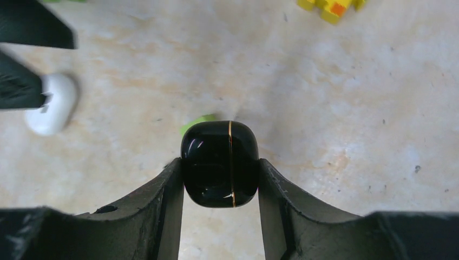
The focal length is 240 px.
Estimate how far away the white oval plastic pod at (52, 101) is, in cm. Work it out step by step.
Actual size: about 6.7 cm
Edges: (38, 134), (65, 75)
Apparent size = sqrt((65 - 38)^2 + (134 - 75)^2) = 65 px
Distance from the camera = focal length * actual size / apparent size = 240 * 6.7 / 65 = 24.7 cm
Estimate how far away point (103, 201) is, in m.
0.25
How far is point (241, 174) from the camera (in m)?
0.13
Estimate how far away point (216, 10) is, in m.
0.20
